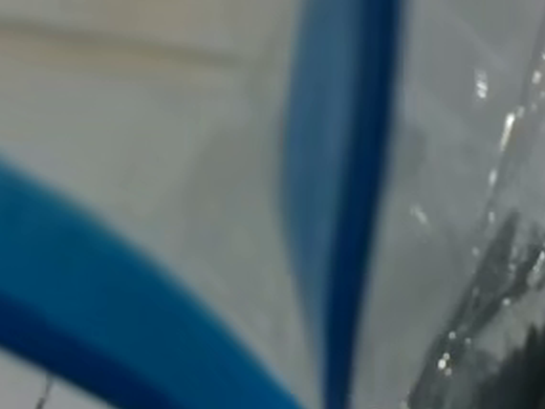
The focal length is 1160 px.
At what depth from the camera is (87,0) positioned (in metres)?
0.174

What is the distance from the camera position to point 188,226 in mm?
201

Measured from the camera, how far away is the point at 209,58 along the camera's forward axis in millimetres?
195

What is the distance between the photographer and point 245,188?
0.689 feet

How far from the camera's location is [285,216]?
0.727 ft

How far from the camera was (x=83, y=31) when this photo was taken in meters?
0.175

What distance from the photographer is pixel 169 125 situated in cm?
19.2

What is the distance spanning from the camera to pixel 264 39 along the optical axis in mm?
205
